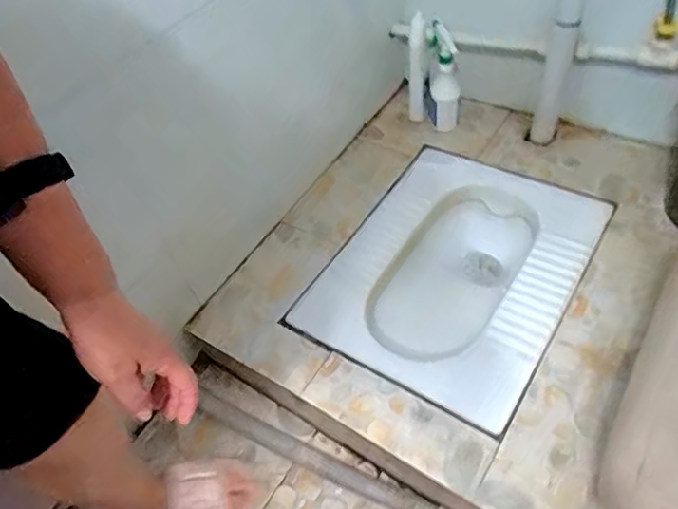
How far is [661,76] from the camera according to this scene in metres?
0.93

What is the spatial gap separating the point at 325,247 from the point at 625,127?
0.66 m

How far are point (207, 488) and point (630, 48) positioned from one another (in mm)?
993

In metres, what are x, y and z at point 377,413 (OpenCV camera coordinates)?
(0.059, 0.242, 0.808)

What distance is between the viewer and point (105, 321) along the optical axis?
0.38 metres

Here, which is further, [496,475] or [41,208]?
[496,475]

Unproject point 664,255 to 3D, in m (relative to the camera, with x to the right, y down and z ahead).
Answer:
(0.556, 0.002, 0.907)

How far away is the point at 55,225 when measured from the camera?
373mm

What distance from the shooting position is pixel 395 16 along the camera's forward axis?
1.17 metres

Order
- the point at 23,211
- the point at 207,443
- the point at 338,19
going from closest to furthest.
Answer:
1. the point at 23,211
2. the point at 207,443
3. the point at 338,19

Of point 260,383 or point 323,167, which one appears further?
point 323,167

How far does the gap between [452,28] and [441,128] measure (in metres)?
0.21

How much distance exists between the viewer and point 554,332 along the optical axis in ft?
2.82

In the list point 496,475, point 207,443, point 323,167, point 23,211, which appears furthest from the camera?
point 323,167

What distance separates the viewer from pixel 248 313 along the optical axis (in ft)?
3.11

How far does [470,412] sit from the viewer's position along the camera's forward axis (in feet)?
2.59

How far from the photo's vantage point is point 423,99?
118.1cm

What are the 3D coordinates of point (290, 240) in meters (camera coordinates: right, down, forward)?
(-0.098, -0.028, 1.065)

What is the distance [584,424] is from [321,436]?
1.352 feet

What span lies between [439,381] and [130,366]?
1.835ft

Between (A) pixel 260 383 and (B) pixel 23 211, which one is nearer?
(B) pixel 23 211

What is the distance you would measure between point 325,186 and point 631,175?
59.6 cm

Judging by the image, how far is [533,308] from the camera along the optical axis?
2.933 ft
